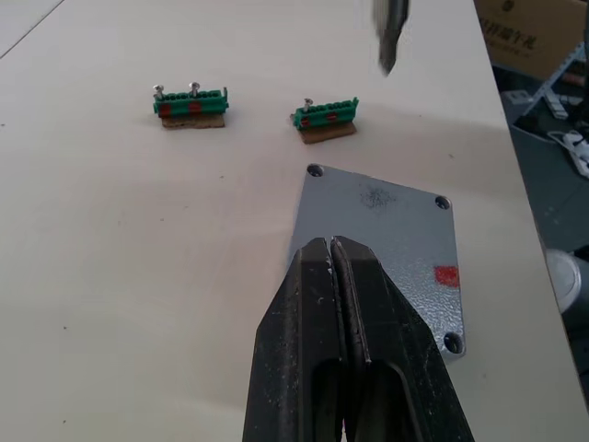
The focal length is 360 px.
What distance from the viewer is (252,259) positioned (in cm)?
19.7

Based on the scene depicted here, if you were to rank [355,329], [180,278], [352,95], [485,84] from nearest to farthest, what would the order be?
[355,329] < [180,278] < [352,95] < [485,84]

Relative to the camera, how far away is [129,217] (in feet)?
0.65

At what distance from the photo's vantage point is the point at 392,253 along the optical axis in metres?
0.15

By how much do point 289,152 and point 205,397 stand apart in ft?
0.51

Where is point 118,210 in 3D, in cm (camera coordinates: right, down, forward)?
(-9.7, -0.5, 19.8)

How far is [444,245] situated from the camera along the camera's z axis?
156 mm

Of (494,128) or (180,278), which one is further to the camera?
(494,128)

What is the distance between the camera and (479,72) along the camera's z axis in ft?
1.17

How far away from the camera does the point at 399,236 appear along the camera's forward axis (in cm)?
15.4

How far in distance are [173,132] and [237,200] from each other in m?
0.07

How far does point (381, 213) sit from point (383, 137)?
129 millimetres

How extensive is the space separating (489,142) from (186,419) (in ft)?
0.95

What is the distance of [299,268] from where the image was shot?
0.246 feet

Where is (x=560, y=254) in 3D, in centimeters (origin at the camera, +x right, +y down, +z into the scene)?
(26.8, 3.6, 36.4)

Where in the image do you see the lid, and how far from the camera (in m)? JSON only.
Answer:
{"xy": [386, 249], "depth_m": 0.149}

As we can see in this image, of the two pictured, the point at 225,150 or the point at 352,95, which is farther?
the point at 352,95

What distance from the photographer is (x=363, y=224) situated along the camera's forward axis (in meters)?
0.15
